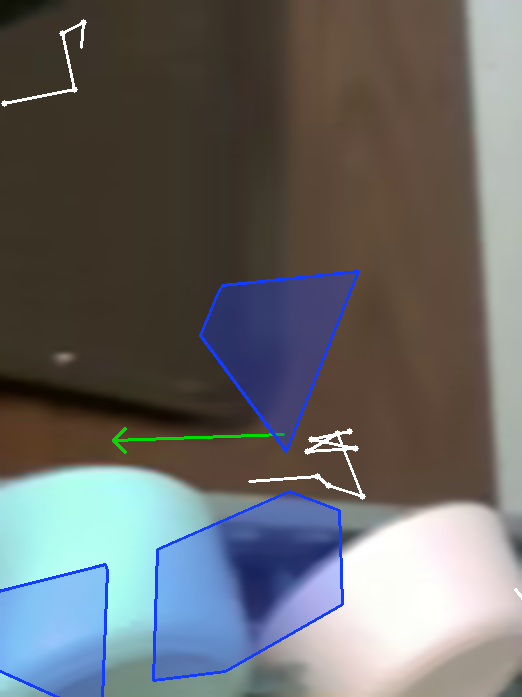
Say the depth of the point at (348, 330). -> 22.4 in
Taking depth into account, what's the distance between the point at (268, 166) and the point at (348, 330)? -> 3.4 in
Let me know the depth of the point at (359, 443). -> 22.0 in
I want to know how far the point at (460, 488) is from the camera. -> 24.2 in
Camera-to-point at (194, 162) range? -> 20.1 in
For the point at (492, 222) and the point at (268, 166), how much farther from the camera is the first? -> 5.5 in
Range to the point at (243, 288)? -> 20.3 in
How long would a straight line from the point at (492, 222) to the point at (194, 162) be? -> 9.2 in
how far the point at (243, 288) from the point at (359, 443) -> 3.9 in
